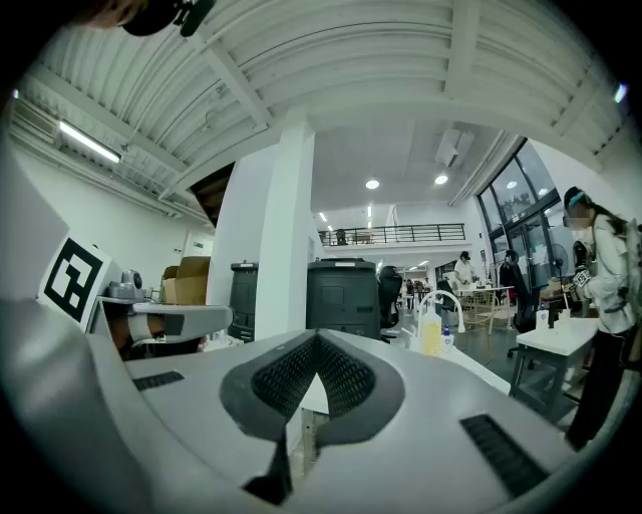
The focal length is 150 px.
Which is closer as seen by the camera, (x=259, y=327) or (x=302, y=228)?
(x=259, y=327)

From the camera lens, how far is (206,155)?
1515 mm

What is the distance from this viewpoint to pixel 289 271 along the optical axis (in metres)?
0.775

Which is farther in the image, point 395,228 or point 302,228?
point 395,228

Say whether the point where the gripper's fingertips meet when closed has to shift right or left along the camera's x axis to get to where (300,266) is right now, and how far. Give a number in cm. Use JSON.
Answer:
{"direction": "left", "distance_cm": 11.7}

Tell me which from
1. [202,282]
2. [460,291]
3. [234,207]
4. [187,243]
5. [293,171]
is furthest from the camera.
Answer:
[187,243]

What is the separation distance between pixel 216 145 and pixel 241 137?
47.3 cm

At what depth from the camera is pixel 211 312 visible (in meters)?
0.130

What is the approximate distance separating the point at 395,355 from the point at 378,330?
1.092m

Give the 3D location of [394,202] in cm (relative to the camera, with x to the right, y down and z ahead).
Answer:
(311.2, -219.6, 584.3)

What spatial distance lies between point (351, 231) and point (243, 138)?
18.050 ft

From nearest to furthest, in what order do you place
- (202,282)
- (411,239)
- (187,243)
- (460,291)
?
(202,282)
(460,291)
(187,243)
(411,239)

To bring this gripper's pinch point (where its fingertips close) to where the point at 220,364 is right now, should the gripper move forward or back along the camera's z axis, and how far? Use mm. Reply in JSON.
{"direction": "back", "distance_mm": 52}

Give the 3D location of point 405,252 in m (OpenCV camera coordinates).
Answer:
(3.284, -0.073, 5.422)

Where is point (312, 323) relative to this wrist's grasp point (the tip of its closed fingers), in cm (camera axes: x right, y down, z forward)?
(-4.9, 41.3, 85.9)

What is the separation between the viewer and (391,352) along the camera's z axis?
0.226ft

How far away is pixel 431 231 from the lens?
17.501 ft

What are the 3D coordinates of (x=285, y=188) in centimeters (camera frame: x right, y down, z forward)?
(-22.6, -42.1, 90.7)

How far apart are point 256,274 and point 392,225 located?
6.120 metres

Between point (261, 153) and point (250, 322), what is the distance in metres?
1.864

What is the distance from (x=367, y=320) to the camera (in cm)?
95.3

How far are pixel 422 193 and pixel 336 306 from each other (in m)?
6.413

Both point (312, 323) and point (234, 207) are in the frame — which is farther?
point (234, 207)

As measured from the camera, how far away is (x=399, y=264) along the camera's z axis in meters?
5.982

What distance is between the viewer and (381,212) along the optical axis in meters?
6.048

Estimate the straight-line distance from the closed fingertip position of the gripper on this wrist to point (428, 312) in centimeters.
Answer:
77.5

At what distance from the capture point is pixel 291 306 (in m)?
0.770
